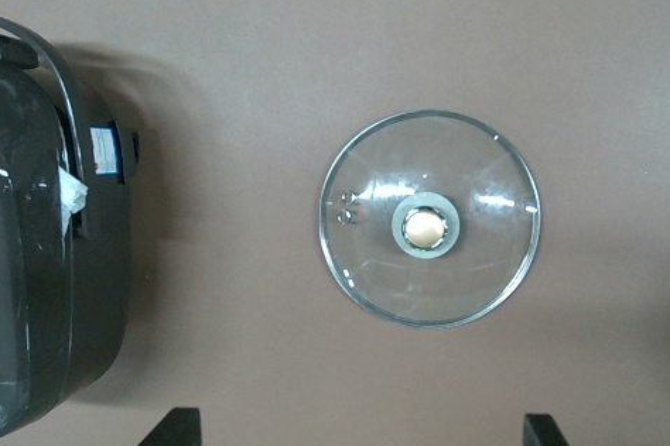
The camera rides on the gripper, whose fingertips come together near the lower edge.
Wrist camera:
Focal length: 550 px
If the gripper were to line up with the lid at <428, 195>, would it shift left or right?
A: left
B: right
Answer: B
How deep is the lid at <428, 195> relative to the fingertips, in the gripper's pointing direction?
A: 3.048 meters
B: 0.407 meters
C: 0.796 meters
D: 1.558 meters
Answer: B
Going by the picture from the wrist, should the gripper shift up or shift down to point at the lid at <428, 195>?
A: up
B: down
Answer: A
